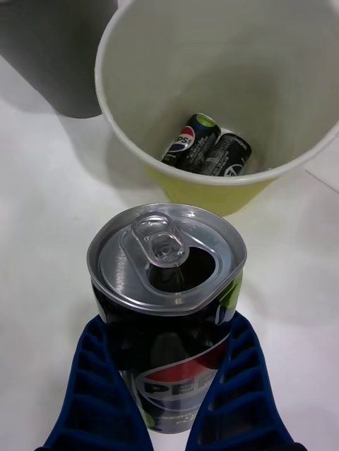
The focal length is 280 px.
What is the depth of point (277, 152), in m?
0.36
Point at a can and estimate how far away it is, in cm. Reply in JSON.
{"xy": [199, 135], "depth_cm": 39.1}
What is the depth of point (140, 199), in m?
0.44
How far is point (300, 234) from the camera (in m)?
0.41
